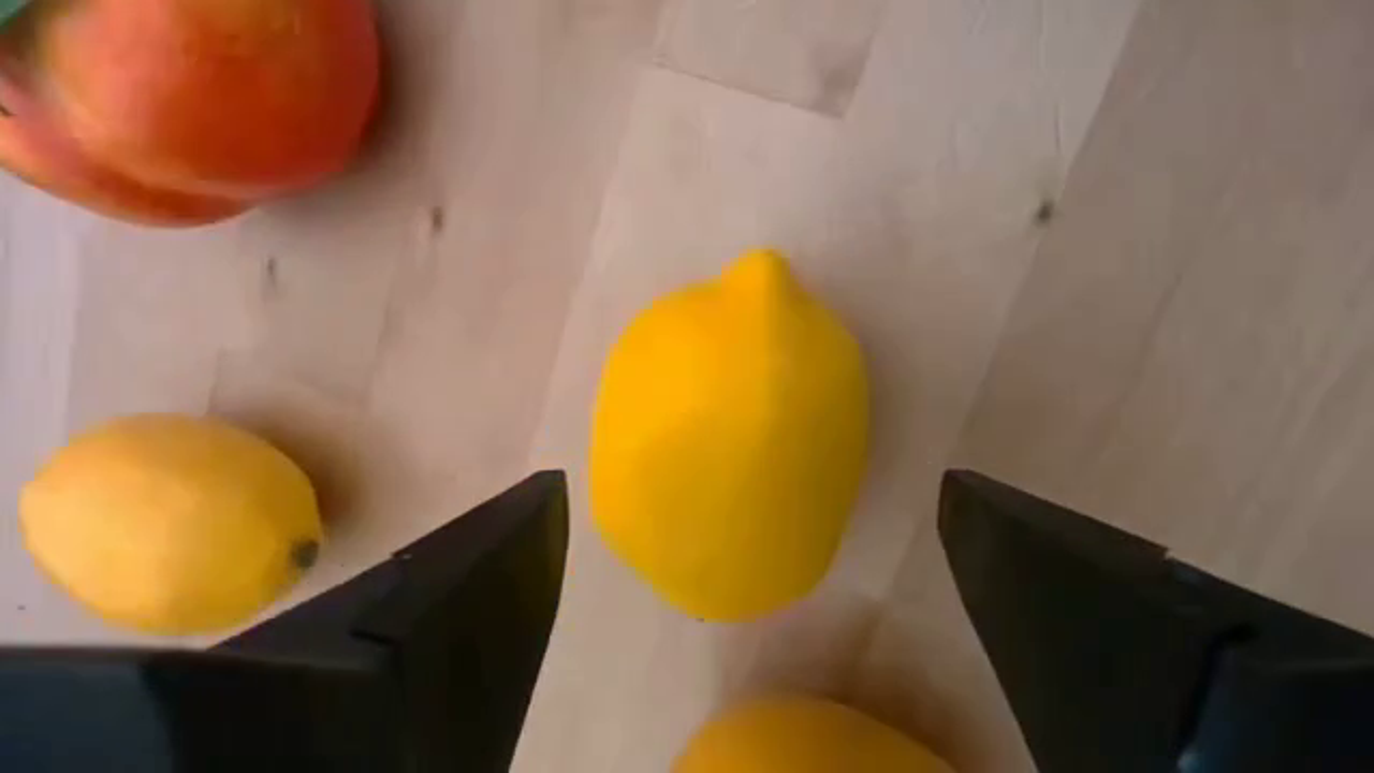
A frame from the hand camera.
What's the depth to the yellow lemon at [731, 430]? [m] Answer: 0.117 meters
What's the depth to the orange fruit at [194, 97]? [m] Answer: 0.122 meters
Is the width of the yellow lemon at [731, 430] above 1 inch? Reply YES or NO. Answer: YES
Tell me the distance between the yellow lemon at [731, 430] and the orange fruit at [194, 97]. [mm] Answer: 112 millimeters
